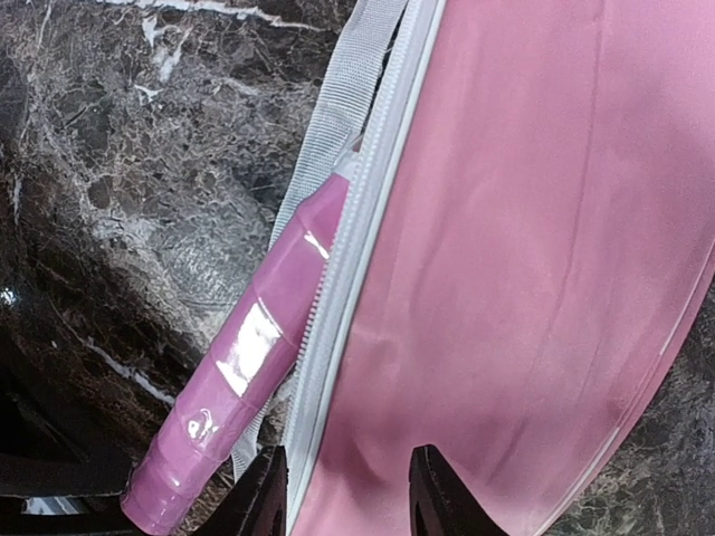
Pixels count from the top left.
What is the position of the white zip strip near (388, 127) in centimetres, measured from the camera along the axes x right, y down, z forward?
(1.2, -4.1, 10.5)
